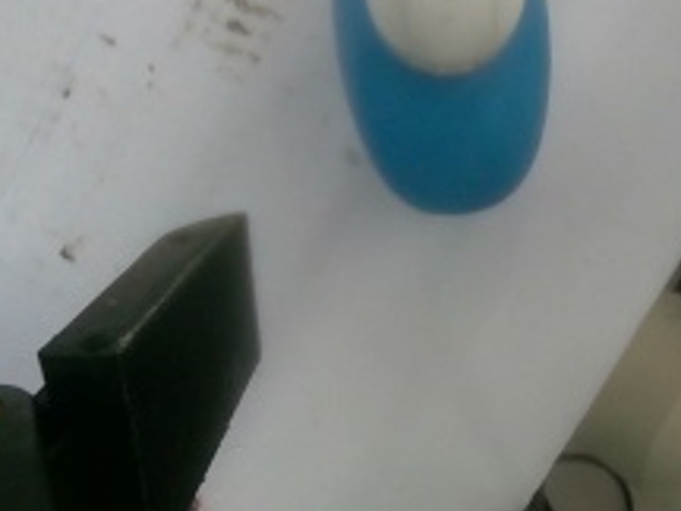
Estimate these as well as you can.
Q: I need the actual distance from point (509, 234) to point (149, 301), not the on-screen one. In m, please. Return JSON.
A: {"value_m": 0.263}
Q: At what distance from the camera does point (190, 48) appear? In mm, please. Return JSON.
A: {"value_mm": 329}
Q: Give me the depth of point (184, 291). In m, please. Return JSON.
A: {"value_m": 0.085}
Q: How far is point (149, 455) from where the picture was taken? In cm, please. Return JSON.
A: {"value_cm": 7.8}
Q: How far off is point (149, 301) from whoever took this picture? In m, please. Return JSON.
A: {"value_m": 0.081}
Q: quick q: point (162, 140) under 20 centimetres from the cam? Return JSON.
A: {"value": false}
